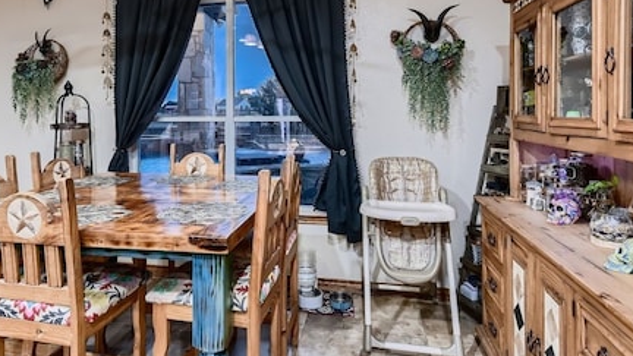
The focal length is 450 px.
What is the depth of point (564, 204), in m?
2.102
